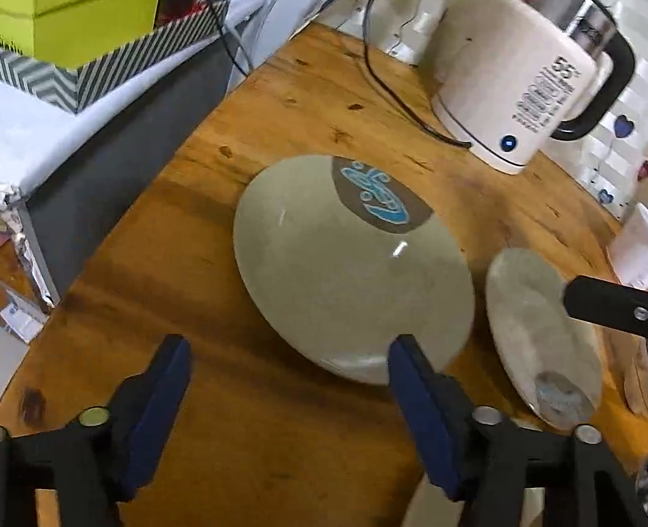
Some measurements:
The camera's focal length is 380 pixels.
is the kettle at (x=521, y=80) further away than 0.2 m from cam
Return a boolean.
true

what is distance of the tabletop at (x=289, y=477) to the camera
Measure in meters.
0.14 m

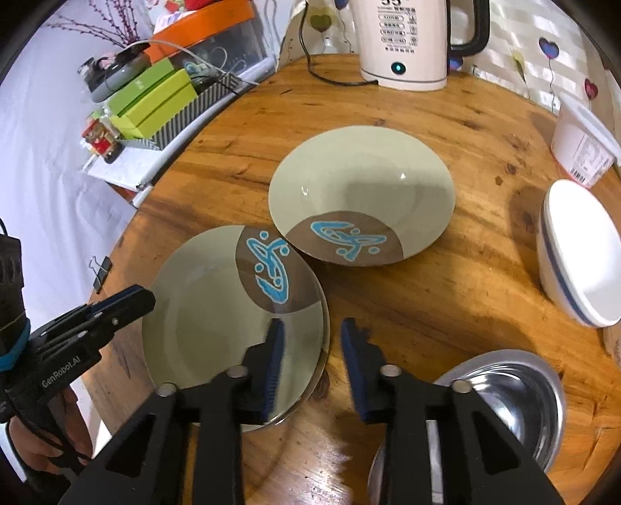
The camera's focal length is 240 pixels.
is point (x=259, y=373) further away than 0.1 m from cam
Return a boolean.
false

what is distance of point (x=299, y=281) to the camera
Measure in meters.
0.15 m

